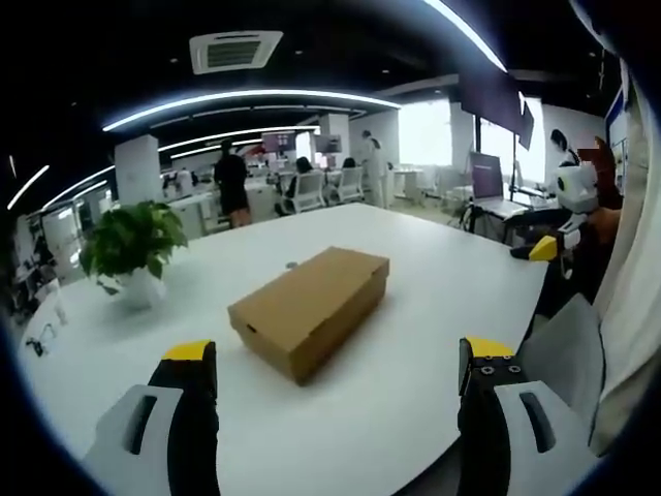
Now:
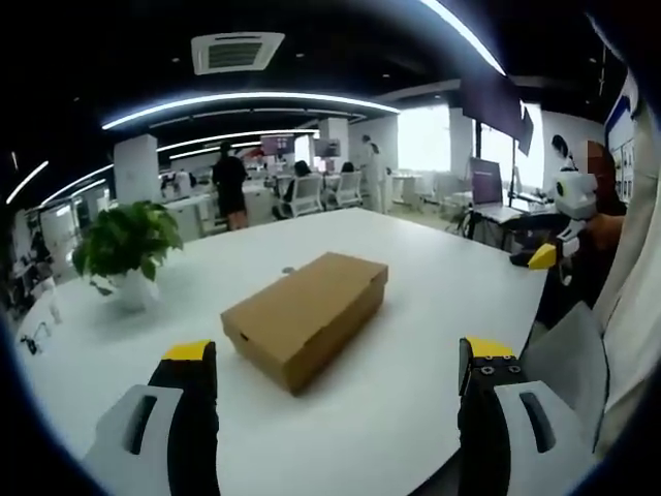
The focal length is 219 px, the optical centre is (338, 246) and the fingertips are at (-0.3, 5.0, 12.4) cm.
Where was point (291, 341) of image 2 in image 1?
[296, 332]
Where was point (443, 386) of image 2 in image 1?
[444, 380]
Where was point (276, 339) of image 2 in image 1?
[281, 331]
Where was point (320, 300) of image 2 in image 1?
[323, 293]
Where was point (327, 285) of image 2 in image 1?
[330, 279]
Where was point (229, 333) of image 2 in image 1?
[236, 326]
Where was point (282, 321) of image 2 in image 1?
[287, 314]
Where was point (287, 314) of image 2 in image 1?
[291, 307]
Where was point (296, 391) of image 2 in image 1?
[302, 380]
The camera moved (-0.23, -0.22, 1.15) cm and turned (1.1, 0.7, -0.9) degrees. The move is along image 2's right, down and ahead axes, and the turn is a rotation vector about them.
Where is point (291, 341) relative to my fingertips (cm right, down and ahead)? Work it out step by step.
Same point in image 1: (296, 332)
Lens distortion: small
With the camera's turn undone = (296, 332) rotated by (-1.1, -0.7, 0.9) degrees = (291, 336)
Parallax in y = 336 - 341 = -5 px, too small to triangulate
Depth by eye ≈ 25.9 cm
Right of the camera ≈ -6.1 cm
Down from the camera ≈ 12.2 cm
Offset = (right, down, depth) - fingertips = (-6.1, 12.2, 25.9) - (-0.3, 5.0, 12.4) = (-5.8, 7.2, 13.5) cm
Would closing now pinch that exact spot? no
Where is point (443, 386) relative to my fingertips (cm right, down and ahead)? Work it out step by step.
Same point in image 1: (444, 380)
Lens distortion: too large to triangulate
Depth by eye ≈ 25.1 cm
Right of the camera ≈ 15.9 cm
Down from the camera ≈ 21.2 cm
Offset = (right, down, depth) - fingertips = (15.9, 21.2, 25.1) - (-0.3, 5.0, 12.4) = (16.2, 16.2, 12.7) cm
Would closing now pinch that exact spot? no
